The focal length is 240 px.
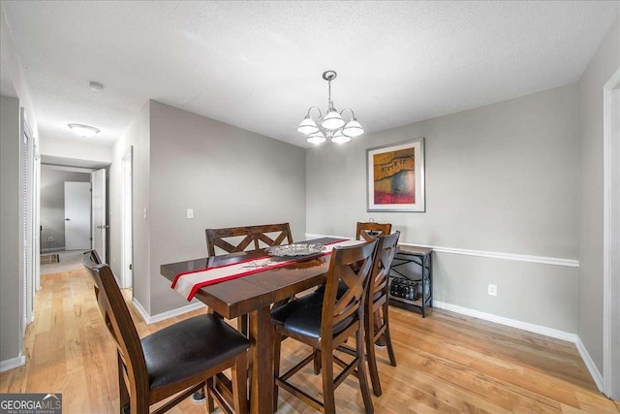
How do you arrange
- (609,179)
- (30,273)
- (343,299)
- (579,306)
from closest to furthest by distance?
(343,299), (609,179), (579,306), (30,273)

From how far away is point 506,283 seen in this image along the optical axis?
245 centimetres

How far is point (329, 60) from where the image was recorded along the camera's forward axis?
5.98 ft

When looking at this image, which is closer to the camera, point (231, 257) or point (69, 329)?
point (231, 257)

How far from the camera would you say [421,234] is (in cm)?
301

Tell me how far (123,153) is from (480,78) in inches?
168

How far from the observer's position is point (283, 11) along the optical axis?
4.49 ft

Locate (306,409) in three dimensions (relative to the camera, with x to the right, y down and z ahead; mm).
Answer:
(-20, 1197, 1443)

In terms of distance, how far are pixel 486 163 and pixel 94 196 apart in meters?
6.10

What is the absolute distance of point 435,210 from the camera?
291 cm

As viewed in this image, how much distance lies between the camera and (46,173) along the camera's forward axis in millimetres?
6066

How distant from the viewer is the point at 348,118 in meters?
2.88

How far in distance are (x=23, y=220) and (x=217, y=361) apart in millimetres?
2441

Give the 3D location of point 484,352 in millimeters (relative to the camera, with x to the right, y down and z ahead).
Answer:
(1433, 1191, 2000)

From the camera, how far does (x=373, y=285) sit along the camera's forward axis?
150 centimetres

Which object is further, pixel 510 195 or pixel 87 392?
pixel 510 195

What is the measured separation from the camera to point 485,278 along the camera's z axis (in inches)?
101

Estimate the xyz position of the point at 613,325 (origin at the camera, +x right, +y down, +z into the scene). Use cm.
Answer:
(186, 72, 149)

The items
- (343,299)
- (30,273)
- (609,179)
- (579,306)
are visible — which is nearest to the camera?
(343,299)

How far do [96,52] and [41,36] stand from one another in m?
0.27

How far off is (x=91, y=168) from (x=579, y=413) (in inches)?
266

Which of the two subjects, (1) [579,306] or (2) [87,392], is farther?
(1) [579,306]

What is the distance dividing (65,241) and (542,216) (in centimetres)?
925
